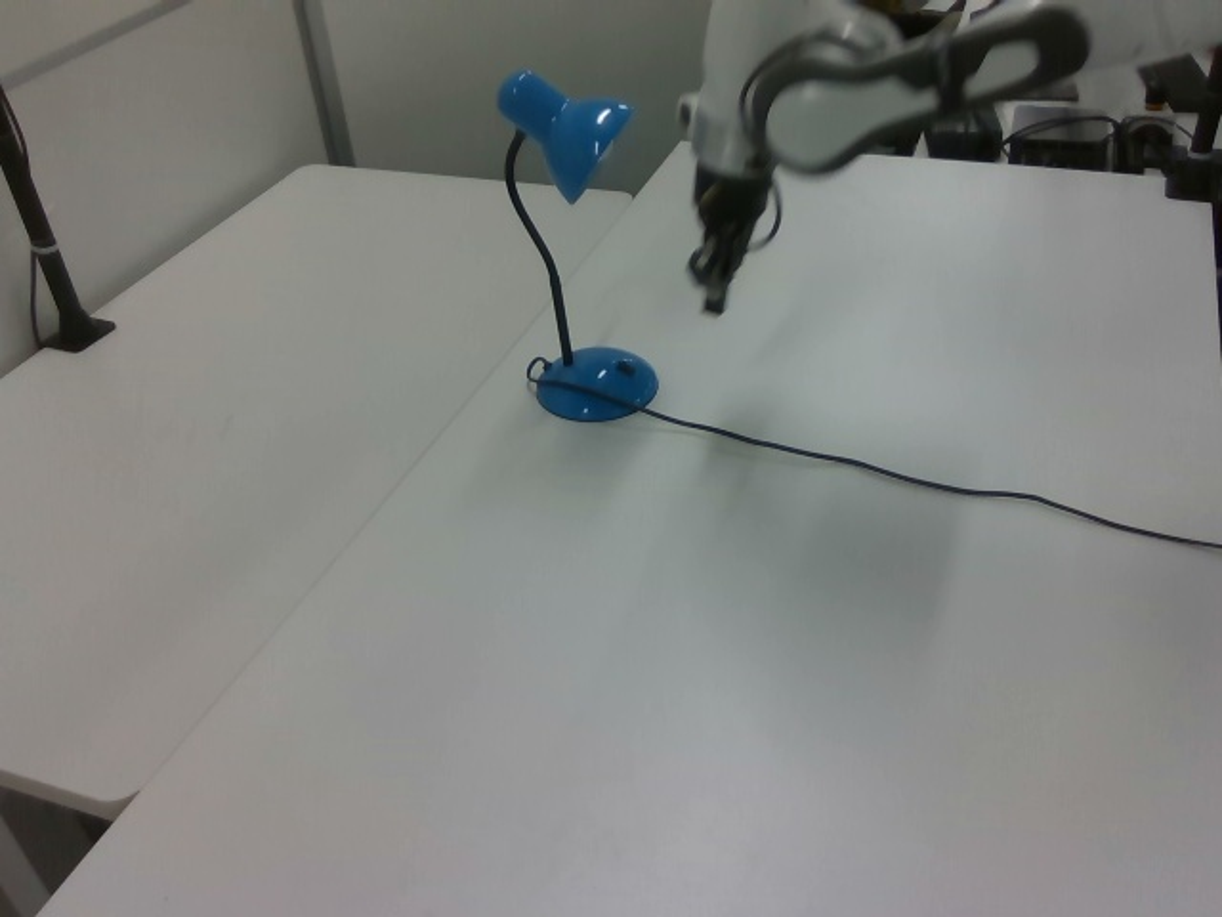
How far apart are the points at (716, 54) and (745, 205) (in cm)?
14.8
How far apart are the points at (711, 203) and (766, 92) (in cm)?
18.5
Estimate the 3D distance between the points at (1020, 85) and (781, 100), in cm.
17.9
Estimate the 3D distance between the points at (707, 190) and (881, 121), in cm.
23.0
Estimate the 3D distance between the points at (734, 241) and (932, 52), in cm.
31.3
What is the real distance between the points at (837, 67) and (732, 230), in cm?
25.9
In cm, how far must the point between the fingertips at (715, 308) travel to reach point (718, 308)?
1.2
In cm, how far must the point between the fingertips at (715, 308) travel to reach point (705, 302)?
2.1
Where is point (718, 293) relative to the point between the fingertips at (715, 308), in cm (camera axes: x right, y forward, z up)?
0.1, -3.1, 1.2
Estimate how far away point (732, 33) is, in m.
0.998
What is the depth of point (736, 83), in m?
1.024
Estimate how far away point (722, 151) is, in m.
1.068
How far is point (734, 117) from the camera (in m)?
1.044
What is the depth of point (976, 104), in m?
0.887
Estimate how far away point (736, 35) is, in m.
0.997
